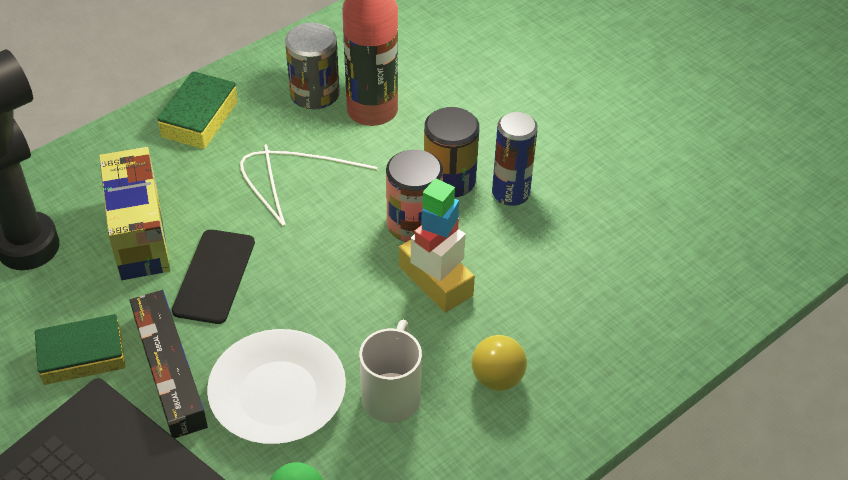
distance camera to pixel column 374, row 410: 1.4 m
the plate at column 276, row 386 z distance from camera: 1.5 m
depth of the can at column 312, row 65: 1.7 m
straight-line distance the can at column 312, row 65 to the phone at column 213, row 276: 0.4 m
